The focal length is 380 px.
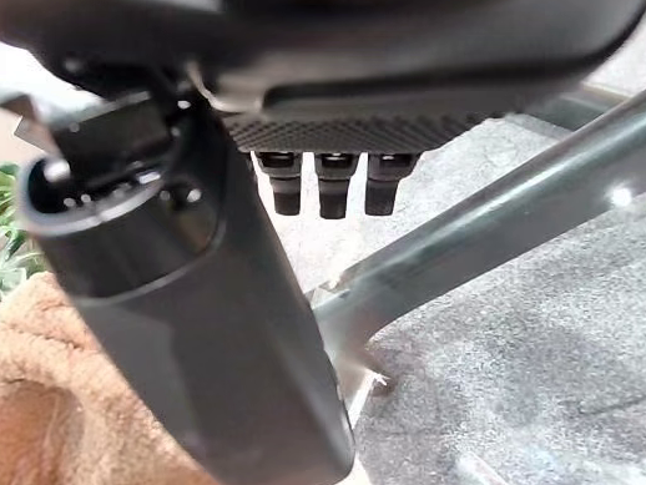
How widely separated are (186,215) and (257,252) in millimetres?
21

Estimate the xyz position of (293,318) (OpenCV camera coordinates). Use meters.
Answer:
(-0.008, 0.019, 0.095)

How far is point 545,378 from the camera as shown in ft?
1.778

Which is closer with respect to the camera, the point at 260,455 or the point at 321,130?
the point at 321,130

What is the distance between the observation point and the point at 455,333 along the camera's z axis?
63.0 cm

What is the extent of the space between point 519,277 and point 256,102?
63.5 centimetres

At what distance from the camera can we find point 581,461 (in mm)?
491

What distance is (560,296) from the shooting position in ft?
1.851

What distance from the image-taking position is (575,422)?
0.508 metres

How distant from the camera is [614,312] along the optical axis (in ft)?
1.714

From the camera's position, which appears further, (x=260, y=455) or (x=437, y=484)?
(x=437, y=484)

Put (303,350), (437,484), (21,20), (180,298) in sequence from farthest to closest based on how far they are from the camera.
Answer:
(437,484) → (303,350) → (180,298) → (21,20)

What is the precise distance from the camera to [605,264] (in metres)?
0.544

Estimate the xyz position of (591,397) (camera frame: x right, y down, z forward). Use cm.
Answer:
(35.0, 20.2, 50.7)

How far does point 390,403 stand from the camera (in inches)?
25.48

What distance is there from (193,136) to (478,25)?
0.046 metres

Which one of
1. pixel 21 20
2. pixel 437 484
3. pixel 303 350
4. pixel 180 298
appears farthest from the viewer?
pixel 437 484

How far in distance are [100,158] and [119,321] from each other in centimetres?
3.0

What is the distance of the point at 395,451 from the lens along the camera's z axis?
613 mm

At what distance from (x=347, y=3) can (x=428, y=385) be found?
657mm

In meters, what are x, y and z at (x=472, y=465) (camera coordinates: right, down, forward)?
(0.214, 0.321, 0.553)
